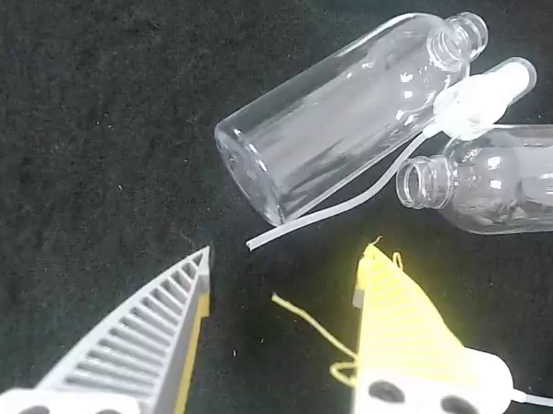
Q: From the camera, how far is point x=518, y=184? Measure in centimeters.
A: 14.7 centimeters.
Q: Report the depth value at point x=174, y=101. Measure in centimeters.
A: 16.4 centimeters.
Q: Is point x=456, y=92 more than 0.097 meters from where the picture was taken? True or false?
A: True.
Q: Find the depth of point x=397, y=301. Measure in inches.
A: 4.3 inches.
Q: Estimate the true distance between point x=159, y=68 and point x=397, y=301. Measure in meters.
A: 0.124 meters.
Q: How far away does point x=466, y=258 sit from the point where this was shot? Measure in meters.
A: 0.177 meters.
